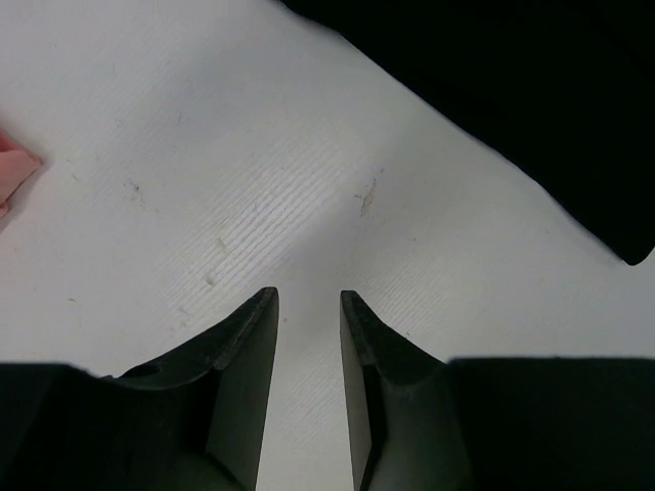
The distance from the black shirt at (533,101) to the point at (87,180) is 327 millimetres.
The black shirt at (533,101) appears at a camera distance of 286 millimetres.
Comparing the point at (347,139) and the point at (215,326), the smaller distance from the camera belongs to the point at (215,326).
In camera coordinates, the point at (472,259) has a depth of 300 millimetres.
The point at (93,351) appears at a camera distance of 296 millimetres.
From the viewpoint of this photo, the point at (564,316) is 305 millimetres away.
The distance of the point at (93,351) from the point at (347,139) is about 245 millimetres.
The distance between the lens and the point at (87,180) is 286 millimetres.
